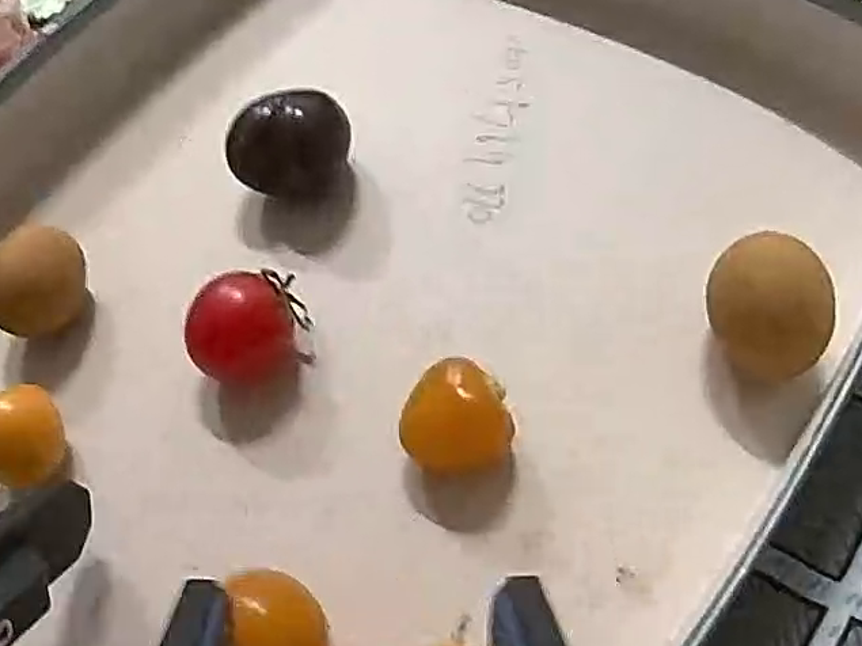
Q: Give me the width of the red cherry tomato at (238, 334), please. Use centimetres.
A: About 2.2 cm.
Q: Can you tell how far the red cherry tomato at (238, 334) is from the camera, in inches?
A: Approximately 6.4 in.
